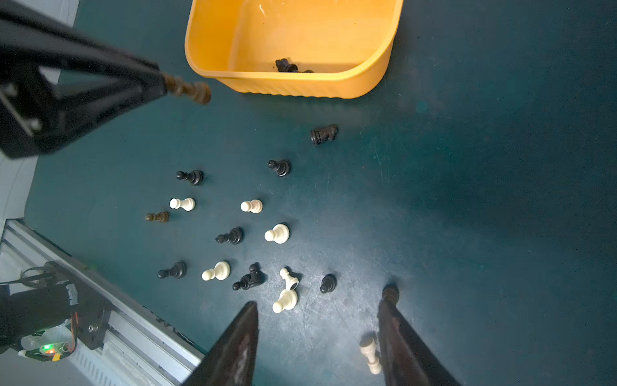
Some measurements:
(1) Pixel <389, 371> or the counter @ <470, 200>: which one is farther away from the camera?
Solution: The counter @ <470, 200>.
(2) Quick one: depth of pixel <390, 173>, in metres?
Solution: About 0.238 metres.
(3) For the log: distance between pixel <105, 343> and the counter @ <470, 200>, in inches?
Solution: About 21.5 inches.
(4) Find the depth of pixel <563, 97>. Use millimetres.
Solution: About 194 millimetres.
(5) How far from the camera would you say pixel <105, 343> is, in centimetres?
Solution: About 35.7 centimetres.
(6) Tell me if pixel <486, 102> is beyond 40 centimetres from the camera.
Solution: No.
